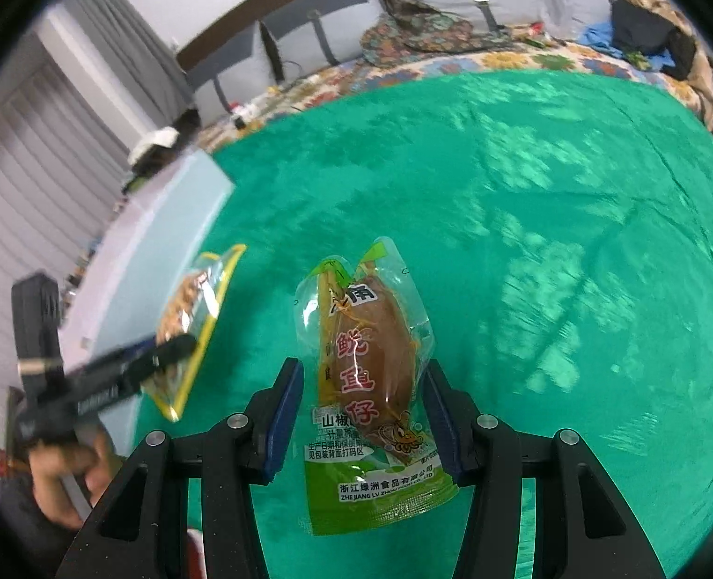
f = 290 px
> How do the point at (437,275) and the point at (319,507) compare, which is closer to the camera?
A: the point at (437,275)
B: the point at (319,507)
B
> The point at (249,252) — depth?
A: 59.1 centimeters
B: 32.0 centimeters
B
> How far do you reckon the point at (366,403) is from the point at (319,507)?
A: 4.7 centimeters
B: 20.1 centimeters
C: 9.7 centimeters
D: 41.5 centimeters
A
> Give me the depth of the point at (366,403).
A: 2.0 centimeters
B: 9.2 centimeters
C: 4.3 centimeters
B
> Let me check the distance from the point at (520,159) to the point at (231,287).
A: 33.5 centimeters
B: 50.3 centimeters
C: 22.2 centimeters
A
> Which is further into the scene, the point at (154,368) or the point at (231,287)?
A: the point at (154,368)
B: the point at (231,287)
B
> Tell me the distance from the viewpoint to the point at (520,159).
A: 48.7 centimeters
B: 23.2 centimeters
B
